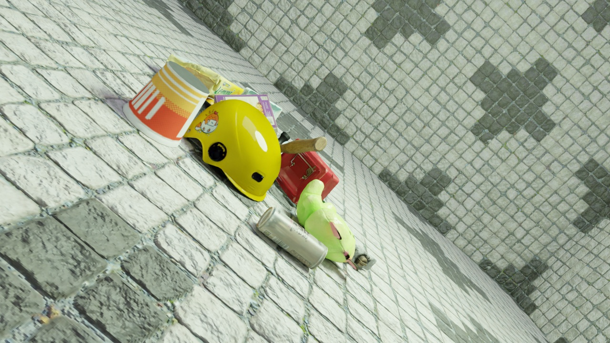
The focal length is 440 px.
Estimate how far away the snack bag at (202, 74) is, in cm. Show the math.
Endpoints: (170, 54), (237, 94)
Physical span: about 22.1 cm
Apparent span = sqrt((237 - 170)^2 + (94 - 54)^2) = 78 px
Depth = focal length * physical span / apparent span = 440 * 22.1 / 78 = 124.7 cm
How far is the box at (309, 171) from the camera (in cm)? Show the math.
Endpoints: (276, 180), (339, 179)
Physical span: about 16.5 cm
Apparent span = sqrt((339 - 276)^2 + (180 - 179)^2) = 63 px
Depth = focal length * physical span / apparent span = 440 * 16.5 / 63 = 115.2 cm
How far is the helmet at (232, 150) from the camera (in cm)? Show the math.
Endpoints: (201, 111), (277, 176)
Physical span: about 22.0 cm
Apparent span = sqrt((277 - 201)^2 + (176 - 111)^2) = 100 px
Depth = focal length * physical span / apparent span = 440 * 22.0 / 100 = 96.8 cm
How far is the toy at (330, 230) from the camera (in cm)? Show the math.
Endpoints: (307, 184), (356, 269)
Physical span: about 21.8 cm
Apparent span = sqrt((356 - 307)^2 + (269 - 184)^2) = 98 px
Depth = focal length * physical span / apparent span = 440 * 21.8 / 98 = 97.9 cm
